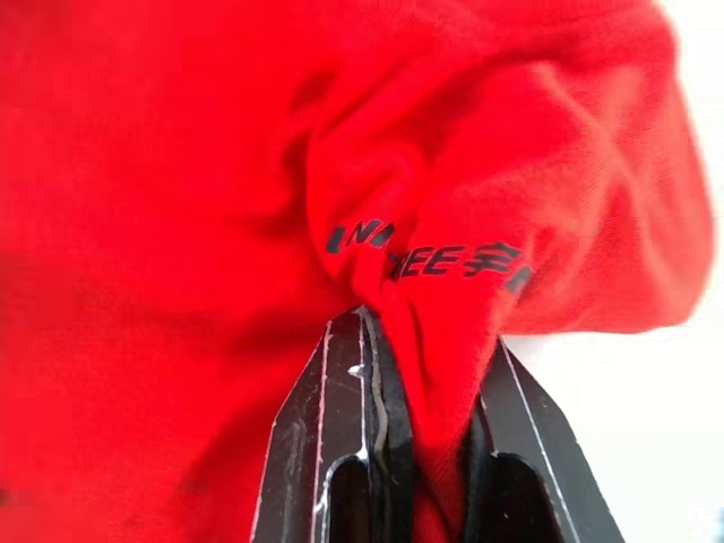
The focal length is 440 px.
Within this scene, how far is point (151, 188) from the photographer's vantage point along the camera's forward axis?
94 mm

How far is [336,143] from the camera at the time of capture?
0.298ft

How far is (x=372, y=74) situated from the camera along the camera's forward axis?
9.1cm

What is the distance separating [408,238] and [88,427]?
0.249ft

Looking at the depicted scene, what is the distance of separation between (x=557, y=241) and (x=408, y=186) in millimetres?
29

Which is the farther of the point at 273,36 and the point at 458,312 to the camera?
the point at 273,36

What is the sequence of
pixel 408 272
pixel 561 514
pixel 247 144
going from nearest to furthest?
pixel 561 514
pixel 408 272
pixel 247 144

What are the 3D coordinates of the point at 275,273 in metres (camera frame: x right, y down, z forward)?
(-0.019, 0.001, 0.097)

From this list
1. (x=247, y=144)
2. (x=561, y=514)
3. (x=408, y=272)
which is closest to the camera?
(x=561, y=514)

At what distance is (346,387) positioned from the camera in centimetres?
6.4

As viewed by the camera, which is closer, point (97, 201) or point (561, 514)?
point (561, 514)

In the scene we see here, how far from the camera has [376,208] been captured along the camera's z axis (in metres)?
0.087

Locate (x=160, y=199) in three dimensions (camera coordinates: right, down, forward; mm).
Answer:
(-43, -15, 94)

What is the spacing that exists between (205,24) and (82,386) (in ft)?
0.261

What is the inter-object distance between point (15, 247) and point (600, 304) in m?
0.122

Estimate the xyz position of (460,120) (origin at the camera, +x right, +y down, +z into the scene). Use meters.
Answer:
(0.019, -0.029, 0.086)

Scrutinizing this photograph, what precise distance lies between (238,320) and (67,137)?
53mm

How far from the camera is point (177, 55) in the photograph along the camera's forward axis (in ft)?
0.303

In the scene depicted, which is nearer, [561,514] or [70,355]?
[561,514]

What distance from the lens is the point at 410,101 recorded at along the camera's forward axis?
9.0 centimetres

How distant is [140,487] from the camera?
8.9 cm

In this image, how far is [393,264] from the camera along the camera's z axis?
3.26 inches

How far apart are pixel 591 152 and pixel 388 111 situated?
0.129 ft
